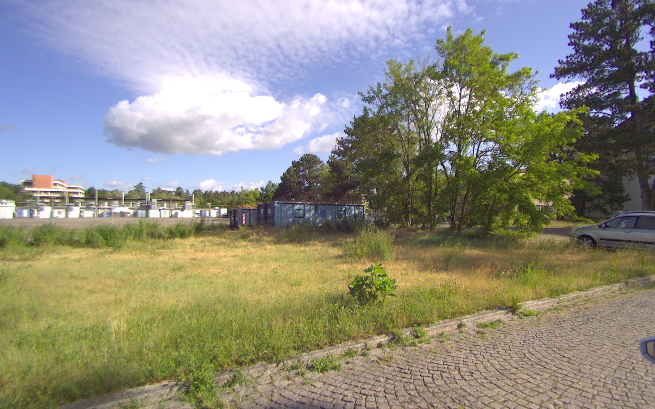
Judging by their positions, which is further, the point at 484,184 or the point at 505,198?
the point at 484,184

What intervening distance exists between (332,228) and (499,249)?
917cm

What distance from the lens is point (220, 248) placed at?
39.7 feet

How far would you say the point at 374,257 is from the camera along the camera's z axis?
32.3ft

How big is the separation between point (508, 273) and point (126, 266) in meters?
9.05

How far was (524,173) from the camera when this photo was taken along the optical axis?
16.4 m

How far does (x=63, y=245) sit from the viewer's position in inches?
472

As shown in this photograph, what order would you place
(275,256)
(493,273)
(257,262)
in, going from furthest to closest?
(275,256) → (257,262) → (493,273)

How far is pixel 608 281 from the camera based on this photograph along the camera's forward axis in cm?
731

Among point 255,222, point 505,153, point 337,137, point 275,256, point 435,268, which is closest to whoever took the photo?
point 435,268

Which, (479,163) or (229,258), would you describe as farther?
(479,163)

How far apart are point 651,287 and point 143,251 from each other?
1386cm

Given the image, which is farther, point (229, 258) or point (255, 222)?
point (255, 222)

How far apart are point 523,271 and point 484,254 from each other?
13.7 ft

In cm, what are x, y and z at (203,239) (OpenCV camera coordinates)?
(-534, 130, 1419)

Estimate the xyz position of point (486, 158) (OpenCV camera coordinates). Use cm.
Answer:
(852, -251, 1828)

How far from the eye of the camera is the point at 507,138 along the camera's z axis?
1331 centimetres

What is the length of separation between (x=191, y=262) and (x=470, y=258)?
8138mm

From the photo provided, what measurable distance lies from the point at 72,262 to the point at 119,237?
4249 mm

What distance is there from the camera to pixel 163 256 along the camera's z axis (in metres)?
10.1

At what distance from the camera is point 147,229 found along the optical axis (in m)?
14.8

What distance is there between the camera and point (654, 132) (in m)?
23.6

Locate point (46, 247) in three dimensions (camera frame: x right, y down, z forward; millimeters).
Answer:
(-9869, 1373, 11684)
